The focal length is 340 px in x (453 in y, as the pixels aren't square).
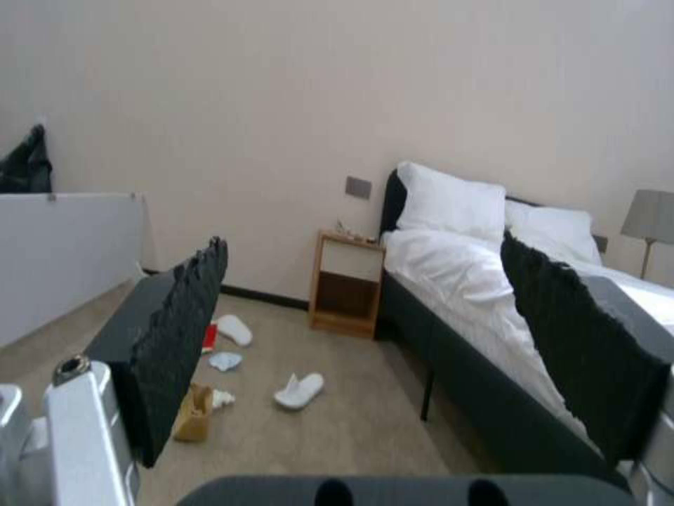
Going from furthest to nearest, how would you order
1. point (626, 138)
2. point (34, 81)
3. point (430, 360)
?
point (626, 138)
point (34, 81)
point (430, 360)

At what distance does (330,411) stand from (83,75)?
6.893ft

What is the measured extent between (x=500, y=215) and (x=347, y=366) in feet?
4.256

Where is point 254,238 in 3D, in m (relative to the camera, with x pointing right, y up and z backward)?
(-0.558, 0.072, -2.288)

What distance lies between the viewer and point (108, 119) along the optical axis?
2090 mm

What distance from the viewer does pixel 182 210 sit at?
220.8 cm

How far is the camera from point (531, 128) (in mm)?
2412

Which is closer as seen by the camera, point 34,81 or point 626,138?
point 34,81

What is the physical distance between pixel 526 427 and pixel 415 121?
70.12 inches

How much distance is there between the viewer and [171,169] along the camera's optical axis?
85.53 inches

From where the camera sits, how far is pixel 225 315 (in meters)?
1.803

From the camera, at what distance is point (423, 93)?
7.588ft

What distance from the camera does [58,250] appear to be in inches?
54.79

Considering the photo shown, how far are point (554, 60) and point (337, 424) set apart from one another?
2389mm

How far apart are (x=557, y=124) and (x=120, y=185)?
299.6cm

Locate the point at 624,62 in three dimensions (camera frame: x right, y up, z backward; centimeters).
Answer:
(205.3, 101.8, -242.5)

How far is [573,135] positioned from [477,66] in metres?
0.839

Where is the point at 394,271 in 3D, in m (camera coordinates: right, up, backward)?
(0.315, -0.077, -1.868)

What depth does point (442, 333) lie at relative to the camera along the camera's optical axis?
4.341 feet

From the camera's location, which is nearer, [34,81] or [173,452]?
[173,452]

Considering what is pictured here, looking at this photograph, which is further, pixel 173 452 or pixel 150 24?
pixel 150 24

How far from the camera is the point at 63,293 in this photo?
4.768 feet

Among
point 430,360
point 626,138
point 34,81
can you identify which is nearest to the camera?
point 430,360
